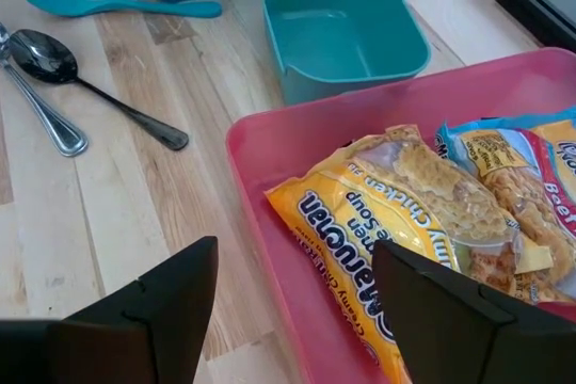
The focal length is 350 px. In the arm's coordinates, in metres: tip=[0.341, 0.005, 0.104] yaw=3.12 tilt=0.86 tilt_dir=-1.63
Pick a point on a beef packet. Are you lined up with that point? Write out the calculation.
Beef packet: at (528, 154)
Where the gripper would land if it went straight down: (273, 316)
Offset right in the picture ≈ 0.157 m
Offset up in the picture ≈ 0.088 m
Picture right, in the arm's axes = (cos(yaw), sin(yaw)) = (cos(3.12), sin(3.12)) = (-1.000, 0.022)
Picture up, in the arm's axes = (-sin(yaw), cos(yaw)) = (-0.022, -1.000)
Move = offset right * picture right + offset up * picture up = 0.157 * (-1.000, 0.022) + 0.088 * (-0.022, -1.000) = (-0.159, -0.085) m
Goal = tip + move = (0.341, 0.005) + (-0.159, -0.085) = (0.182, -0.080) m
Length of the move = sqrt((-0.159)^2 + (-0.085)^2) = 0.180 m
Lined up (within 0.02 m)? 0.180 >= 0.02, so no
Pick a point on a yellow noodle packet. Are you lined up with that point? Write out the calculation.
Yellow noodle packet: at (384, 192)
Where the gripper would land if it went straight down: (273, 316)
Offset right in the picture ≈ 0.066 m
Offset up in the picture ≈ 0.065 m
Picture right, in the arm's axes = (cos(yaw), sin(yaw)) = (cos(3.12), sin(3.12)) = (-1.000, 0.022)
Picture up, in the arm's axes = (-sin(yaw), cos(yaw)) = (-0.022, -1.000)
Move = offset right * picture right + offset up * picture up = 0.066 * (-1.000, 0.022) + 0.065 * (-0.022, -1.000) = (-0.067, -0.064) m
Goal = tip + move = (0.341, 0.005) + (-0.067, -0.064) = (0.274, -0.059) m
Length of the move = sqrt((-0.067)^2 + (-0.064)^2) = 0.093 m
Lined up (within 0.02 m)? 0.093 >= 0.02, so no
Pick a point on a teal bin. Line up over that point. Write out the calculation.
Teal bin: at (348, 43)
Where the gripper would land if it went straight down: (273, 316)
Offset right in the picture ≈ 0.072 m
Offset up in the picture ≈ 0.243 m
Picture right, in the arm's axes = (cos(yaw), sin(yaw)) = (cos(3.12), sin(3.12)) = (-1.000, 0.022)
Picture up, in the arm's axes = (-sin(yaw), cos(yaw)) = (-0.022, -1.000)
Move = offset right * picture right + offset up * picture up = 0.072 * (-1.000, 0.022) + 0.243 * (-0.022, -1.000) = (-0.077, -0.241) m
Goal = tip + move = (0.341, 0.005) + (-0.077, -0.241) = (0.264, -0.236) m
Length of the move = sqrt((-0.077)^2 + (-0.241)^2) = 0.253 m
Lined up before moving (within 0.02 m)? 0.253 >= 0.02, so no
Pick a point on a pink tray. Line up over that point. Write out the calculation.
Pink tray: at (540, 81)
Where the gripper would land if it went straight down: (273, 316)
Offset right in the picture ≈ 0.196 m
Offset up in the picture ≈ 0.158 m
Picture right, in the arm's axes = (cos(yaw), sin(yaw)) = (cos(3.12), sin(3.12)) = (-1.000, 0.022)
Picture up, in the arm's axes = (-sin(yaw), cos(yaw)) = (-0.022, -1.000)
Move = offset right * picture right + offset up * picture up = 0.196 * (-1.000, 0.022) + 0.158 * (-0.022, -1.000) = (-0.199, -0.154) m
Goal = tip + move = (0.341, 0.005) + (-0.199, -0.154) = (0.142, -0.149) m
Length of the move = sqrt((-0.199)^2 + (-0.154)^2) = 0.252 m
Lined up before moving (within 0.02 m)? 0.252 >= 0.02, so no
